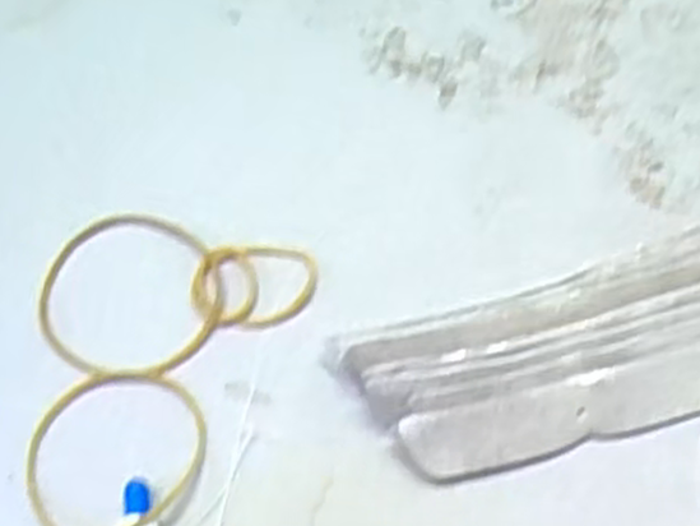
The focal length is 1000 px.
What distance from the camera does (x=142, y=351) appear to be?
0.868 feet

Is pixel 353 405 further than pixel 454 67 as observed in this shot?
No

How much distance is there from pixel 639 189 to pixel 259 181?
0.351ft

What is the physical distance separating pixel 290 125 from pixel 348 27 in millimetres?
35

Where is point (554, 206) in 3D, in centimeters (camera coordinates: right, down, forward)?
(5.7, -1.6, 27.7)

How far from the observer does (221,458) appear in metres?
0.258

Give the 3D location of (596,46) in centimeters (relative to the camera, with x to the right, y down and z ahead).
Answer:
(7.3, -6.4, 29.2)

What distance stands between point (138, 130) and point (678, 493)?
176mm

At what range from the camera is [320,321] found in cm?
26.9

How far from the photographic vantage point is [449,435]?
25.0cm

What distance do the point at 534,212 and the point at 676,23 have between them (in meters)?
0.074

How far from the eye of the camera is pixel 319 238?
0.903 ft

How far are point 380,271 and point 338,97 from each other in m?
0.053

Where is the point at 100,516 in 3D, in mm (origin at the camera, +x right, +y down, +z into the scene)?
(-63, 63, 253)

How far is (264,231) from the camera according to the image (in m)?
0.275

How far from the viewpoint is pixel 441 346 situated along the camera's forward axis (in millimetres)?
252

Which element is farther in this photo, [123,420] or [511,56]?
[511,56]

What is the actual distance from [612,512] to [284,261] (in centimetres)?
10.8

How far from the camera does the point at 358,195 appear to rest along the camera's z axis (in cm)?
27.9

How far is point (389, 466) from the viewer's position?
258mm

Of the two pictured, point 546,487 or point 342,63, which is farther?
point 342,63
